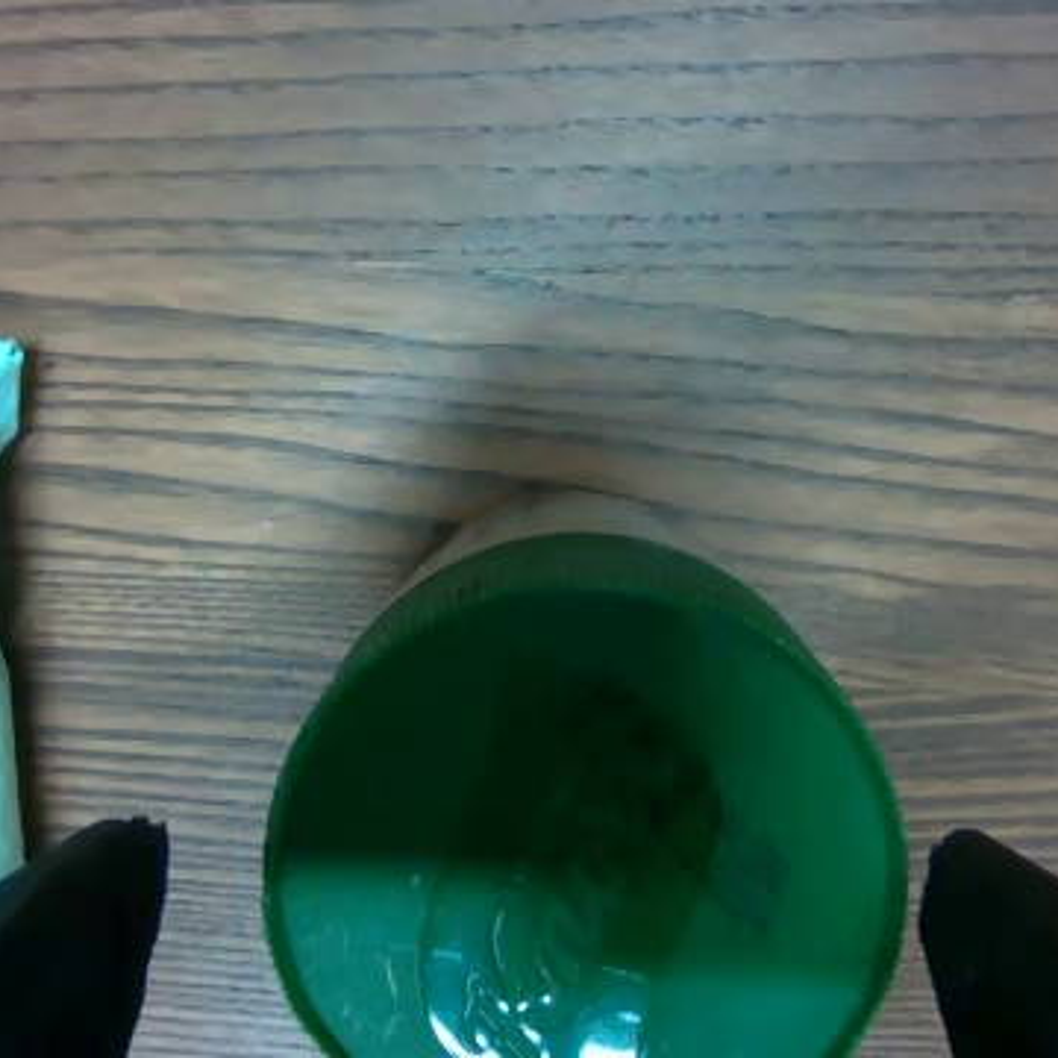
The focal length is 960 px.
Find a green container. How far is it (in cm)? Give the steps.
Position in the image: (586, 780)
Edge pixels: (277, 792), (891, 792)
Size in the image = 891 - 277 = 614 px
True size ≈ 5.7 cm
Distance from the camera = focal length * true size / size in the image = 960 * 5.7 / 614 = 8.9 cm
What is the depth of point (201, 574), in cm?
17.7
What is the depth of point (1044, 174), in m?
0.17
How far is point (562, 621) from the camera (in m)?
0.09
